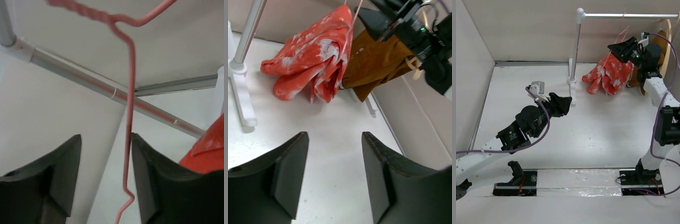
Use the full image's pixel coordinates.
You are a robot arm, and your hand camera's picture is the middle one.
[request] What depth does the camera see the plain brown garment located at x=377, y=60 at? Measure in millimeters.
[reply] 626 mm or so.
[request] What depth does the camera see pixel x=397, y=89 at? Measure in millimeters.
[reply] 828 mm or so.
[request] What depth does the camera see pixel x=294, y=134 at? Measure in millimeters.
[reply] 520 mm or so.
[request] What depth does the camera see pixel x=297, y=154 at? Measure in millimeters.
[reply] 115 mm or so.
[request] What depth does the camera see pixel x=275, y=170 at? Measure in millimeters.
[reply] 79 mm or so.
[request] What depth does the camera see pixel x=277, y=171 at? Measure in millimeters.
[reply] 81 mm or so.
